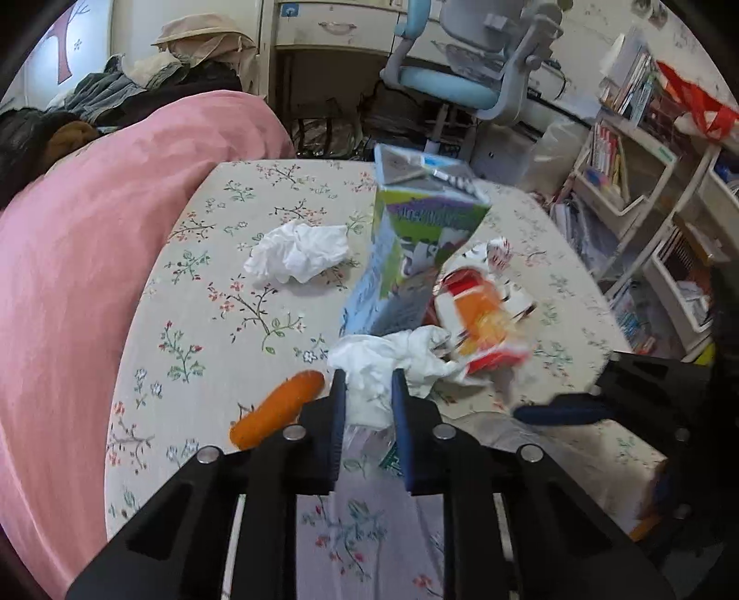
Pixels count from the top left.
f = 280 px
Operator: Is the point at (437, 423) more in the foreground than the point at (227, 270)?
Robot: yes
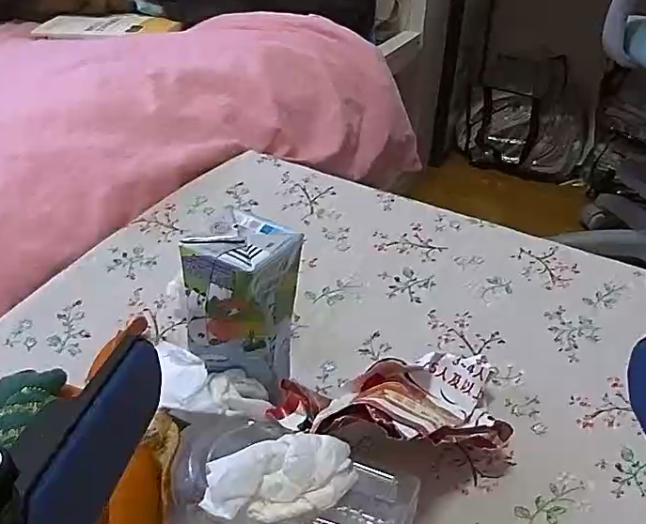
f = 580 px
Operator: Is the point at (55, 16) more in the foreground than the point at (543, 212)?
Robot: yes
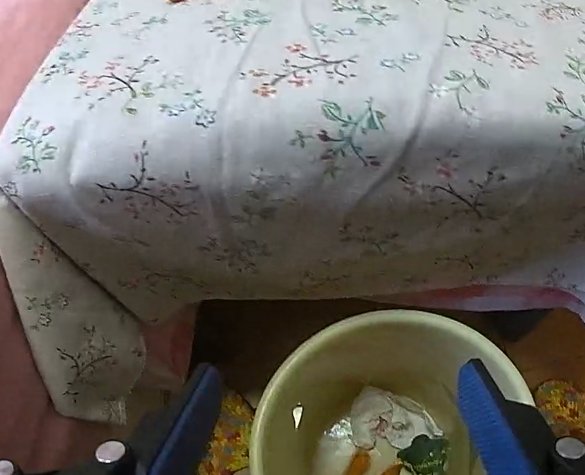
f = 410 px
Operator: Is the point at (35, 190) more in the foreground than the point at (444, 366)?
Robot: yes
